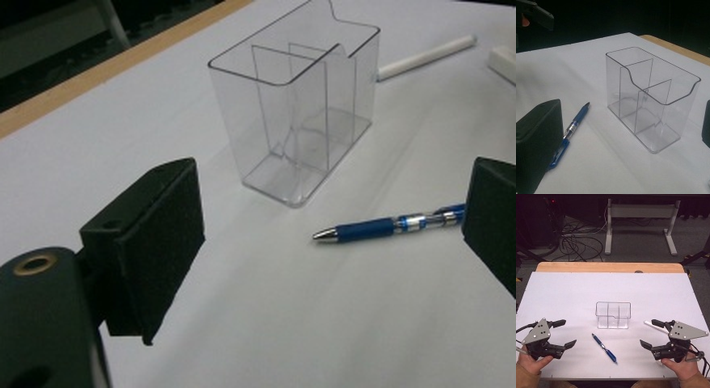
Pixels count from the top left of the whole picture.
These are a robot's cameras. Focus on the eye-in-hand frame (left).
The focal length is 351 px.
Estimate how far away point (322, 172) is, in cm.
27.1
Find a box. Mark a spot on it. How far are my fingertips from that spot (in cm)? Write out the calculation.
Where the fingertips would meet: at (341, 214), depth ≈ 11.2 cm
Box: at (298, 104), depth ≈ 20.6 cm
Forward = object depth - fingertip depth = 20.6 - 11.2 = 9.4 cm
Right of the fingertips ≈ -1.6 cm
Down from the fingertips ≈ -5.9 cm
Distance = sqrt(forward^2 + right^2 + down^2) = sqrt(9.4^2 + (-1.6)^2 + (-5.9)^2) = 11.2 cm
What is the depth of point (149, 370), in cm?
18.8
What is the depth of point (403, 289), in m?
0.211
